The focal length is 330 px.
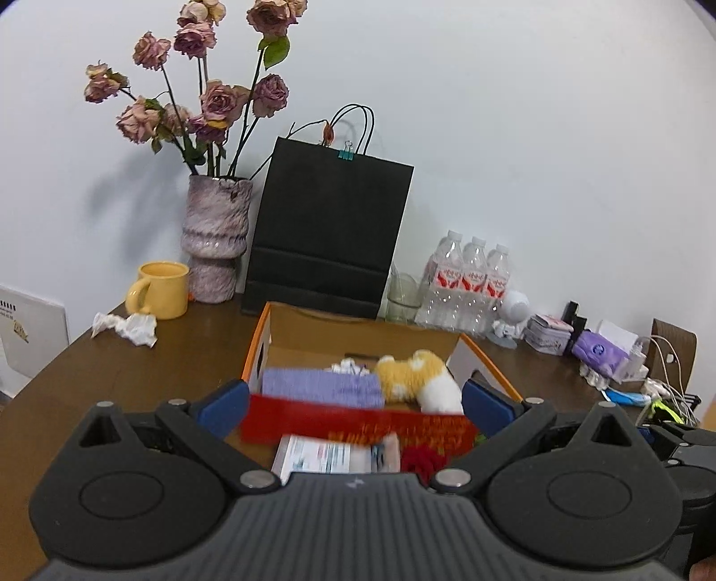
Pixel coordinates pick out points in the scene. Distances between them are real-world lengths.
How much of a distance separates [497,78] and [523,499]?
0.847 meters

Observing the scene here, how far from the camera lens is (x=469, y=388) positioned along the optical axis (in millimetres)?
132

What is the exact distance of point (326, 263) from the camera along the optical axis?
60.8cm

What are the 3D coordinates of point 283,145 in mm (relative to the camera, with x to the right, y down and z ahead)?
(-129, -272, 538)

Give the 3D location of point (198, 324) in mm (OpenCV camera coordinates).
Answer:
(-273, 43, 531)

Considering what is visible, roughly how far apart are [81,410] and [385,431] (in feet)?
1.128

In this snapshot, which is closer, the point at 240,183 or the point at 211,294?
the point at 240,183

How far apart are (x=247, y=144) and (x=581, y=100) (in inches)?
33.95

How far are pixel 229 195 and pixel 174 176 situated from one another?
0.214 meters

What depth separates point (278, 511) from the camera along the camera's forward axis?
0.163ft

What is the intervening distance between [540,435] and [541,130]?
845 mm

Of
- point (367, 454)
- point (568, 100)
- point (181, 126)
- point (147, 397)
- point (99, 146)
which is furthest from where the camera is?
point (568, 100)

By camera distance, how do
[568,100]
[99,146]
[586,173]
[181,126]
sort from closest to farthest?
[181,126] → [99,146] → [568,100] → [586,173]

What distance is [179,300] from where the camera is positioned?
0.524 metres

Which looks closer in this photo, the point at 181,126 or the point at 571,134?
the point at 181,126

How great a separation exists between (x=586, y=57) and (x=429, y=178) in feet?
2.142

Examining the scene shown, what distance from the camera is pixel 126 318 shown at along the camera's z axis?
17.01 inches

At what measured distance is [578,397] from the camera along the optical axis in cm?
56.4

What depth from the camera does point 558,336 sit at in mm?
766

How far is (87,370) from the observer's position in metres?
0.328

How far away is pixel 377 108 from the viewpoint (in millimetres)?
624

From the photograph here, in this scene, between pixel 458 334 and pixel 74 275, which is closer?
pixel 458 334

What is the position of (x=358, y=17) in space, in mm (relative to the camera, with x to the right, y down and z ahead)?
(3, -619, 541)
